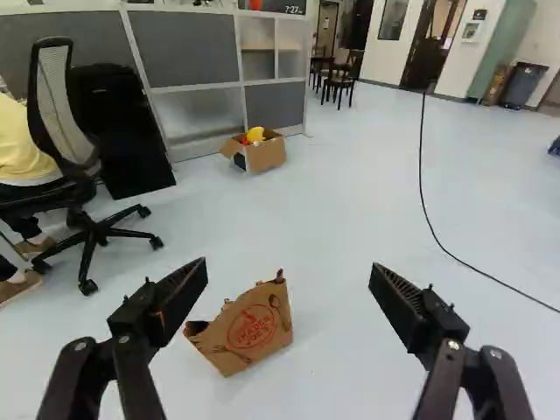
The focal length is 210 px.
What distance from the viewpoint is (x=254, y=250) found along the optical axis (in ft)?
4.262

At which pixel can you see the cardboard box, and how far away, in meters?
(267, 155), 1.968 meters

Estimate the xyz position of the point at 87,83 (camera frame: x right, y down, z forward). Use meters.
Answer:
(-1.158, -0.773, 1.166)

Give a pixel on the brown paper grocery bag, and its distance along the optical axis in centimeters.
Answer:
[249,332], 77.2 centimeters

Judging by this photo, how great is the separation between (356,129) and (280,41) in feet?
5.112

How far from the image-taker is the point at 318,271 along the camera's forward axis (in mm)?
1187

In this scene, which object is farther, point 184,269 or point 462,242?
point 462,242

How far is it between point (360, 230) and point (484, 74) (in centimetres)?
525.6

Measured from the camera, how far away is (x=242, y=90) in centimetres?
210.2

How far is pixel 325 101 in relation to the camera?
14.475 ft

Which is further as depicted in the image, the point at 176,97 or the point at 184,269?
the point at 176,97

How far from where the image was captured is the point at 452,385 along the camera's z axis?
85 millimetres

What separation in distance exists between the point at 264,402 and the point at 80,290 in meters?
1.031

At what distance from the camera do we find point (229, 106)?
84.28 inches

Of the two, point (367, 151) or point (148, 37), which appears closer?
point (148, 37)

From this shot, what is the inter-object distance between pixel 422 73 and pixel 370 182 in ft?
17.091

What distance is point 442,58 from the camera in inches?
183.76

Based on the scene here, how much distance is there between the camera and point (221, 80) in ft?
6.187

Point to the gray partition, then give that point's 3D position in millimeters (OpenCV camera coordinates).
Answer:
(184, 48), at (-808, -1317, 1605)

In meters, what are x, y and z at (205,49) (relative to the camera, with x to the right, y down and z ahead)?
(-0.674, -1.370, 1.683)
